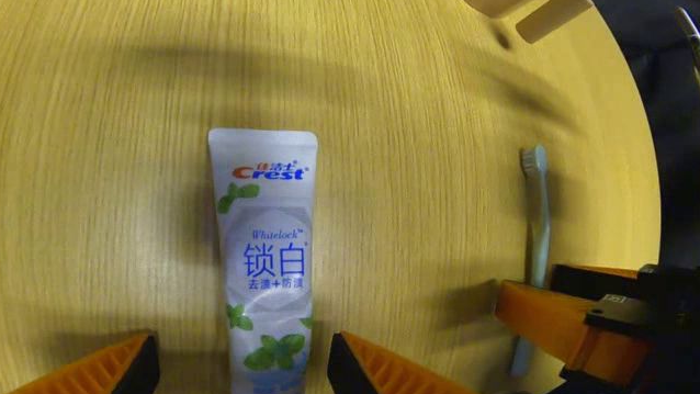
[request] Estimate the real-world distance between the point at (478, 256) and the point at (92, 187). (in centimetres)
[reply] 24.1 centimetres.
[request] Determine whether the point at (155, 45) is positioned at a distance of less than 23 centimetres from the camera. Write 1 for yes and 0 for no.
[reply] 1
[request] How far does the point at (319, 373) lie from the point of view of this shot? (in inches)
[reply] 6.9 inches.
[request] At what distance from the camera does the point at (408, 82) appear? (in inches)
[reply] 8.7 inches.
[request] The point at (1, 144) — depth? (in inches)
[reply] 4.4 inches.
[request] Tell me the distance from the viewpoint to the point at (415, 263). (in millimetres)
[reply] 208 millimetres.
